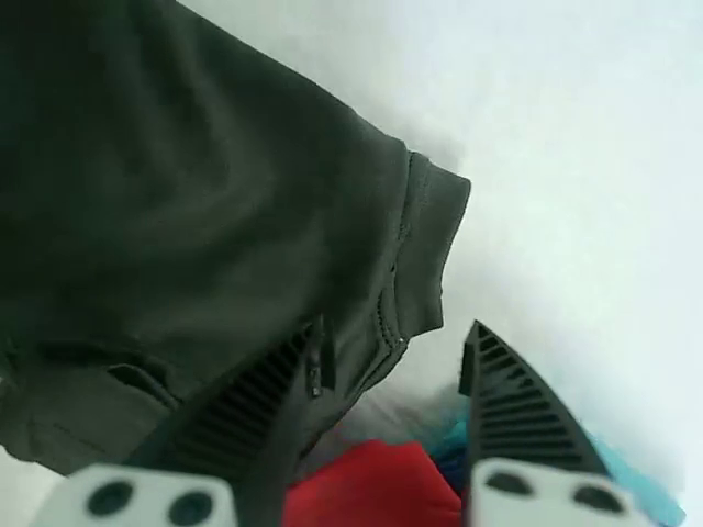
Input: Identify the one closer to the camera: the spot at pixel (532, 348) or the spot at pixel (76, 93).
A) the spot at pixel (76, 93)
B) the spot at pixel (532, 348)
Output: A
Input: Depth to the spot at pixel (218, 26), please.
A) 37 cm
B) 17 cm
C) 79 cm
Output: B
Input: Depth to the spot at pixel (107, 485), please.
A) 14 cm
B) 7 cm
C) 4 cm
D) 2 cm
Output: B
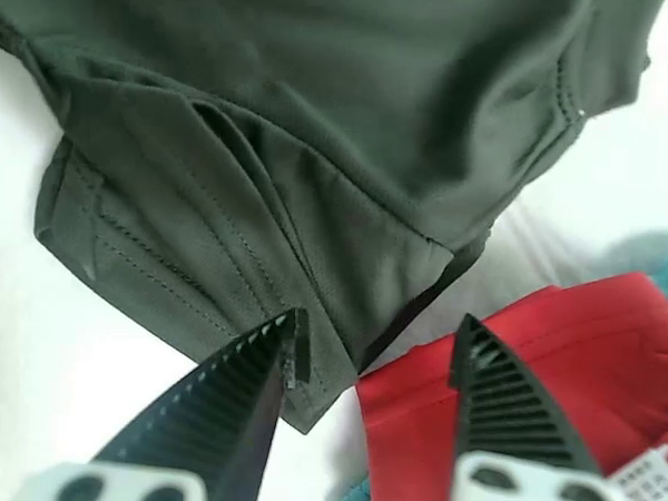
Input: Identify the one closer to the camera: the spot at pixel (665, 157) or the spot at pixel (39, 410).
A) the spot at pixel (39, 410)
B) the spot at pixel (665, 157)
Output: A
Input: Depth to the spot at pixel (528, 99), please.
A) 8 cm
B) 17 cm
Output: B
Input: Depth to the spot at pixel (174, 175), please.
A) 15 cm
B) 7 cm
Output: A
